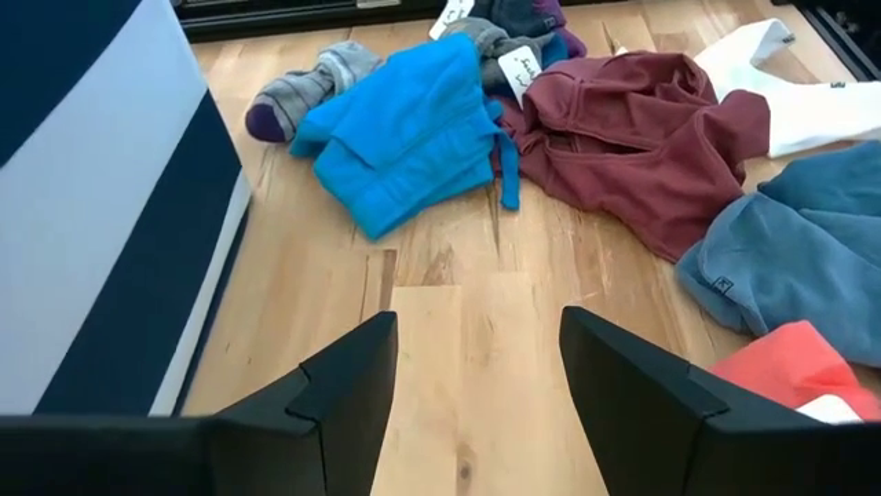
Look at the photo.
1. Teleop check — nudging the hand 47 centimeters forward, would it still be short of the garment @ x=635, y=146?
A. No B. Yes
A
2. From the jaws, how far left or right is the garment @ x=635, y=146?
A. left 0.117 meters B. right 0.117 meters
B
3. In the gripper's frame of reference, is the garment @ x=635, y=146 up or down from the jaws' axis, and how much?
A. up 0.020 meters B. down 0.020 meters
A
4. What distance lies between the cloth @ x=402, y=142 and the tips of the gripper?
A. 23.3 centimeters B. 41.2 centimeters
A
